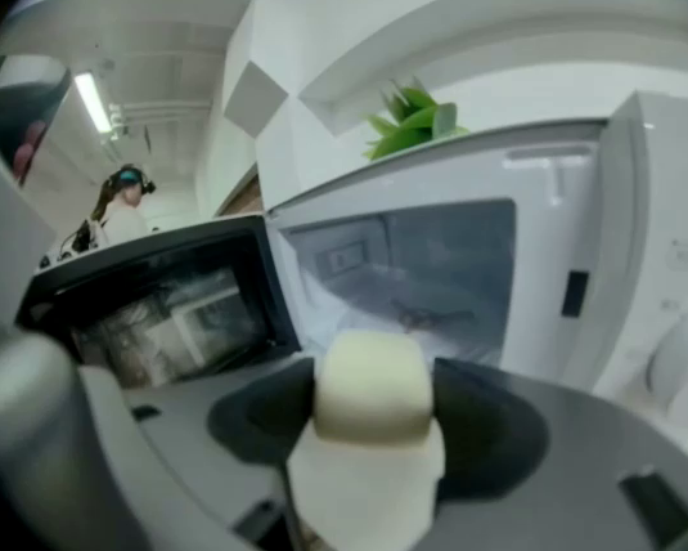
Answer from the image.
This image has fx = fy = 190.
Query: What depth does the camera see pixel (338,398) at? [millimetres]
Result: 76 millimetres.
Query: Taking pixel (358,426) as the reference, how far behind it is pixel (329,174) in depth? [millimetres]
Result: 640 millimetres.
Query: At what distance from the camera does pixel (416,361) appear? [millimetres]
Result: 83 millimetres.
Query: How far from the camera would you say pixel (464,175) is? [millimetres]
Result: 75 millimetres.
